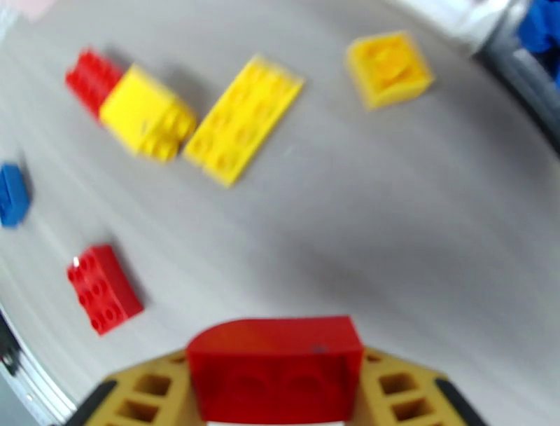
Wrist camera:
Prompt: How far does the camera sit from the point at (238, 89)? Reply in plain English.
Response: The point at (238, 89) has a depth from the camera of 141 mm.

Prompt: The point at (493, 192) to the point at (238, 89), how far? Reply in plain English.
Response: The estimated distance from the point at (238, 89) to the point at (493, 192) is 156 mm.

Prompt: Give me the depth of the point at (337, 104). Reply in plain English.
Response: The point at (337, 104) has a depth from the camera of 144 mm.

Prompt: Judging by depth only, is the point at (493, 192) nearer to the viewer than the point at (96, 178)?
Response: Yes

